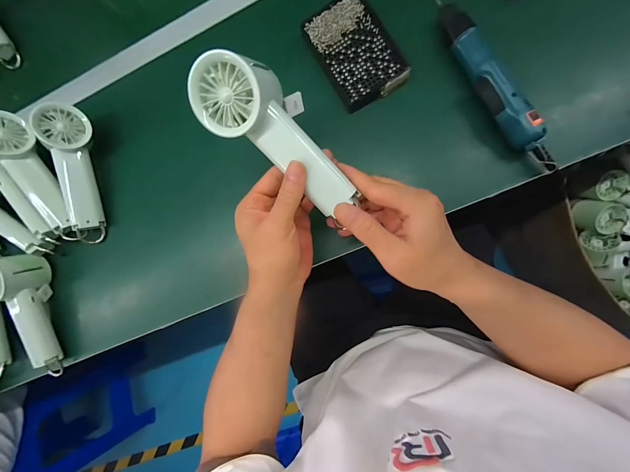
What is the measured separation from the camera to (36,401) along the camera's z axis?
2.813 ft

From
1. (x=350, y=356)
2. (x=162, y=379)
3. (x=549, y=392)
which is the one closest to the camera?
(x=549, y=392)

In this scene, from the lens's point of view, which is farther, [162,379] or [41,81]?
[162,379]

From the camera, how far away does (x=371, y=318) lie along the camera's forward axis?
0.502 meters

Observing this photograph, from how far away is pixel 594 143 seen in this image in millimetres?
323

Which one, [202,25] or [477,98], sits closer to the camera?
[477,98]

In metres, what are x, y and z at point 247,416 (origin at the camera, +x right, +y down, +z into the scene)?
(-0.077, 0.205, 0.307)

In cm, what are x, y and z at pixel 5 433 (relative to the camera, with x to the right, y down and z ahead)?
(-88.0, 56.3, 76.8)

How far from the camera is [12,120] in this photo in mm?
380

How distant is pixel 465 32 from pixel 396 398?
43.8 centimetres

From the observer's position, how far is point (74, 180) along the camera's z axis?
0.400 meters

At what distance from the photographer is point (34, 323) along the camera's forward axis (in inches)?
16.47

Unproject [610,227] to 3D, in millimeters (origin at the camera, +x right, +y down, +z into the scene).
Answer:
(624, -18, 570)

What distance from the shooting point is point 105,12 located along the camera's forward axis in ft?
1.561

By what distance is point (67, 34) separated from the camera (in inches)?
18.98

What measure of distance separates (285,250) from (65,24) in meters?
0.613

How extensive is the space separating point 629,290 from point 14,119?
3.851 ft

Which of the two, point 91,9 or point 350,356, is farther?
point 91,9

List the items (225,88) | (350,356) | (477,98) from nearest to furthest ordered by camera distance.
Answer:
(225,88) < (477,98) < (350,356)

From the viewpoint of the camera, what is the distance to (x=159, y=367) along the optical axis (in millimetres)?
1239

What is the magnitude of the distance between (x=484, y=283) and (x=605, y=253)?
56.7cm

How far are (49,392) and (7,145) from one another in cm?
93.5

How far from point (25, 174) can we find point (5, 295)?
0.178 m
